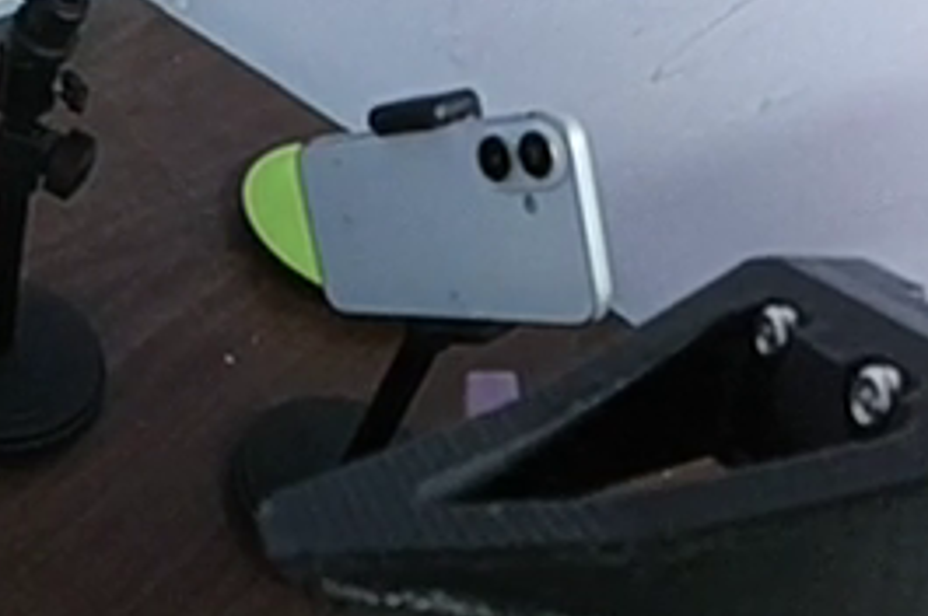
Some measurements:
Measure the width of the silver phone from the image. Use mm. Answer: 69
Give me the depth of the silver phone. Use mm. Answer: 395
